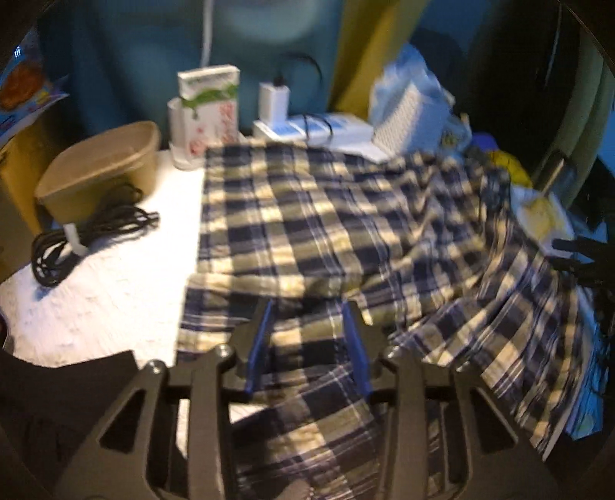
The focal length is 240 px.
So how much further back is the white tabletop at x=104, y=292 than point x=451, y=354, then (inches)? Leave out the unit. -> 0.8
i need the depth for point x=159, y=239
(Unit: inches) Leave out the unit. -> 7.5
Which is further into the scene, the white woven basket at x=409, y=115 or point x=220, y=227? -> white woven basket at x=409, y=115
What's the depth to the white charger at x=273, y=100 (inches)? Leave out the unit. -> 11.2
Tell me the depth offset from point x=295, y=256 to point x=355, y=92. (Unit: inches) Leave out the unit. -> 6.4
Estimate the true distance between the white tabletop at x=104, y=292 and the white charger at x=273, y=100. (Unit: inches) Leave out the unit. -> 12.0
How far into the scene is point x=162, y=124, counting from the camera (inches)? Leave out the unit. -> 10.4
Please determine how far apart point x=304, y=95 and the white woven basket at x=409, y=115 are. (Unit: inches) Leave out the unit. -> 6.4
